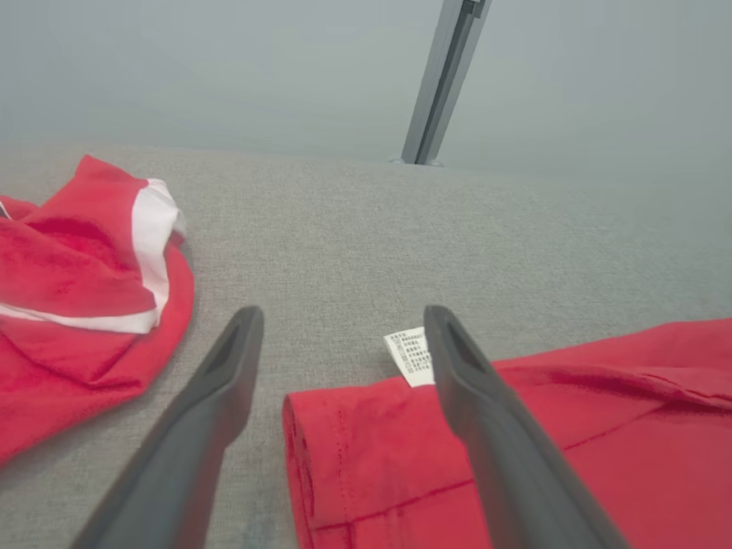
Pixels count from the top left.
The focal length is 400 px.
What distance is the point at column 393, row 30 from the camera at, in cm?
57.2 centimetres

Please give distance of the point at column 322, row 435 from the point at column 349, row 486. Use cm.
2.0 centimetres

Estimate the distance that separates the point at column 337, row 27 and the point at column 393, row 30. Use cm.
7.9 centimetres

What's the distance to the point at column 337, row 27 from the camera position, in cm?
55.6 centimetres

